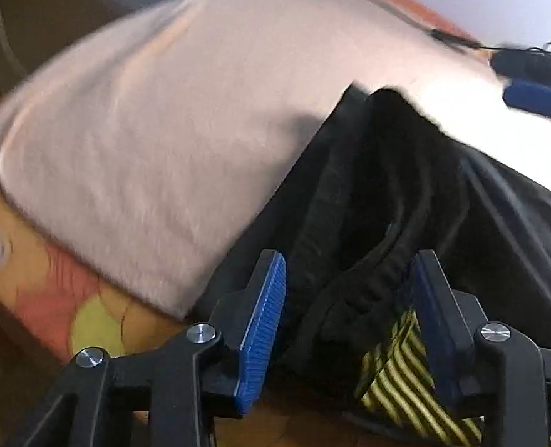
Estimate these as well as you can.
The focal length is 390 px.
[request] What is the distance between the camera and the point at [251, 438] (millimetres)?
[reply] approx. 149mm
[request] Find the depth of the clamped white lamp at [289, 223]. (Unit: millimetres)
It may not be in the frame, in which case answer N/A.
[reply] N/A
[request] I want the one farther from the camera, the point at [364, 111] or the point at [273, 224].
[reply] the point at [364, 111]
